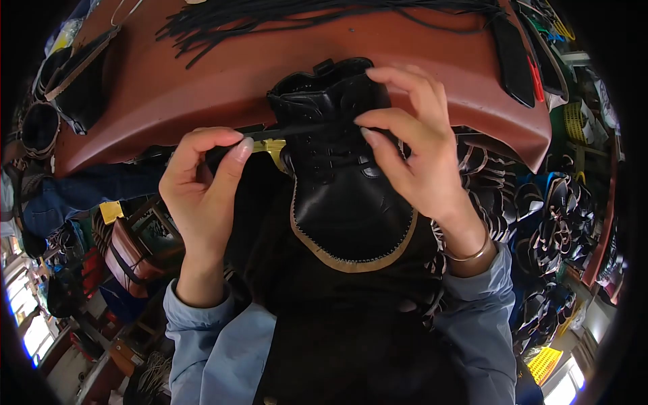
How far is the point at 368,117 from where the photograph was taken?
141 millimetres

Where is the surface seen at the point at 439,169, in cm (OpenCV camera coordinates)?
(8.7, -3.1, 12.3)

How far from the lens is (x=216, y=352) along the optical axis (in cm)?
15.9

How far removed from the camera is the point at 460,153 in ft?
1.877

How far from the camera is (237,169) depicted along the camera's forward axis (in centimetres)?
14.4

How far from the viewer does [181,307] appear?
0.195 meters

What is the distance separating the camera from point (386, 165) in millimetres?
150

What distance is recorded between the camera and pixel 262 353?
0.166 metres

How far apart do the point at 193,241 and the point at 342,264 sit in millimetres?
199

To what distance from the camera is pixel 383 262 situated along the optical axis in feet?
0.850

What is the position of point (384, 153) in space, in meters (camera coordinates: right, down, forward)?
(0.055, -0.046, 0.148)

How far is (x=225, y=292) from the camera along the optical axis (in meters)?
0.259

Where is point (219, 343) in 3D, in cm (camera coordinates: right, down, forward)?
(-9.7, 13.5, 16.9)
